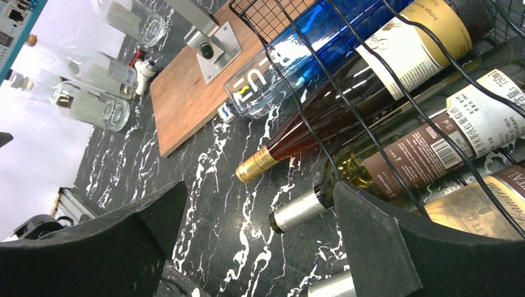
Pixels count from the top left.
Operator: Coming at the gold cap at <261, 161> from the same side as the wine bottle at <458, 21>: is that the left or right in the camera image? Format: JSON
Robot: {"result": "right"}
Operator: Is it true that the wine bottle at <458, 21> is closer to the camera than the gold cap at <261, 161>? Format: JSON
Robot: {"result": "yes"}
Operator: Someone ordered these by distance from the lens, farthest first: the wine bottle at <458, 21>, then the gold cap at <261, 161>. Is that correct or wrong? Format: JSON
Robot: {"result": "wrong"}
